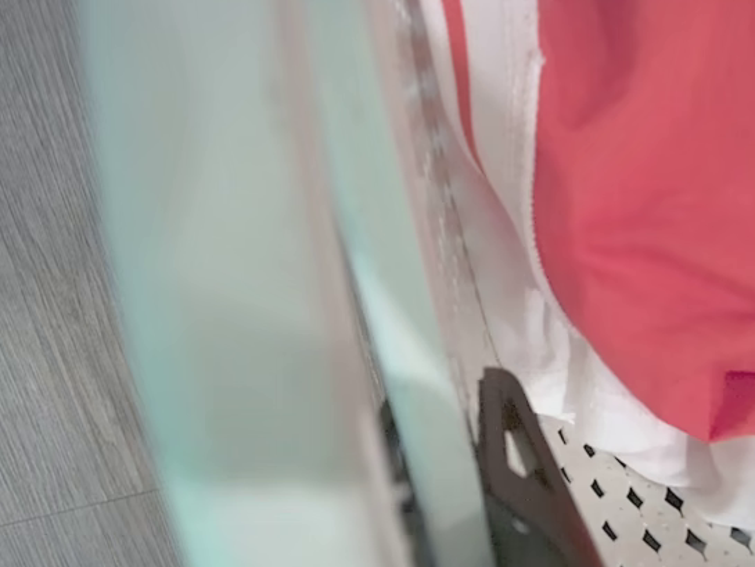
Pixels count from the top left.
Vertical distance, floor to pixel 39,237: 0.000 m
